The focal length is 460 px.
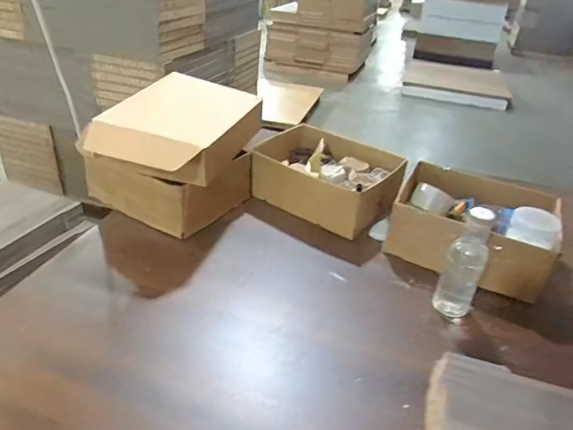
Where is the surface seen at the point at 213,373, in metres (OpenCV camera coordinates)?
(-0.110, 0.237, 0.686)

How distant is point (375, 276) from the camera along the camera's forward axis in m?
0.897

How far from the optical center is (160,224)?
97.1cm

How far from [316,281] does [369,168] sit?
39.1 centimetres

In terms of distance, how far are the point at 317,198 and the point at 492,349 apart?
0.458 metres

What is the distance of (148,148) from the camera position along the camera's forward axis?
0.883 m

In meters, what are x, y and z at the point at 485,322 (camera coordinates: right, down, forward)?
(0.350, 0.189, 0.808)

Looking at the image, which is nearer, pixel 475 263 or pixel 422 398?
pixel 422 398

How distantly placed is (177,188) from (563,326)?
770 mm

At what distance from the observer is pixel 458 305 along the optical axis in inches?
31.85

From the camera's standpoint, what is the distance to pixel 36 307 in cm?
75.2

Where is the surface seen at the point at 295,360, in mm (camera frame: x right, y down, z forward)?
(13, 229, 725)

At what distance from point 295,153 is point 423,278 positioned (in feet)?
1.654

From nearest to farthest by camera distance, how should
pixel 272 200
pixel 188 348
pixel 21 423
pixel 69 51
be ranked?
pixel 21 423
pixel 188 348
pixel 272 200
pixel 69 51

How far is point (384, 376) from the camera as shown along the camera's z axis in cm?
72.0

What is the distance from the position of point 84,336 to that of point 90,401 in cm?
11.5

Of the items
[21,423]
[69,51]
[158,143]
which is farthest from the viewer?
[69,51]

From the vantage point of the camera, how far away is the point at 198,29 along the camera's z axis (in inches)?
76.21

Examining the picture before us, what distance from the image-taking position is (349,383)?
2.302 feet

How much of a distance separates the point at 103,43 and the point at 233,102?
1087 mm

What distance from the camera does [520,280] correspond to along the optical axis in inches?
33.61

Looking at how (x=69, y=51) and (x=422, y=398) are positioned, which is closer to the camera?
(x=422, y=398)

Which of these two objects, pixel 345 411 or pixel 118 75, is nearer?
pixel 345 411
